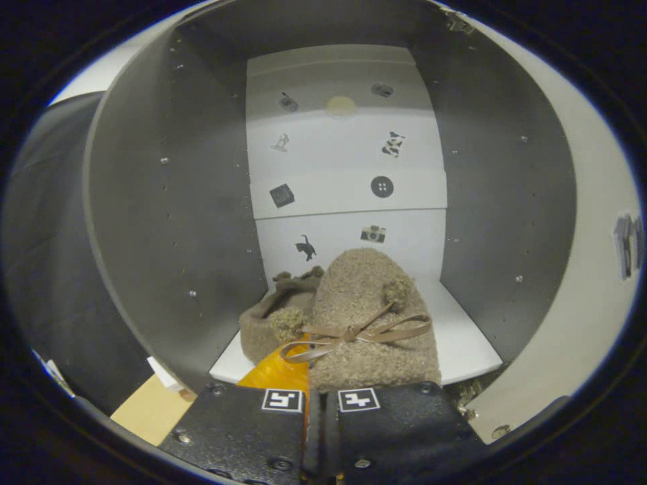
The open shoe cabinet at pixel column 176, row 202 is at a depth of 7.7 inches.
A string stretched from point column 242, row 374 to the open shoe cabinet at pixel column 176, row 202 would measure 9.3 inches.
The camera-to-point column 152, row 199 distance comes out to 6.4 inches.
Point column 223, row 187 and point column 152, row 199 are 5.3 inches apart.
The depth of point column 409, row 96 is 11.7 inches.
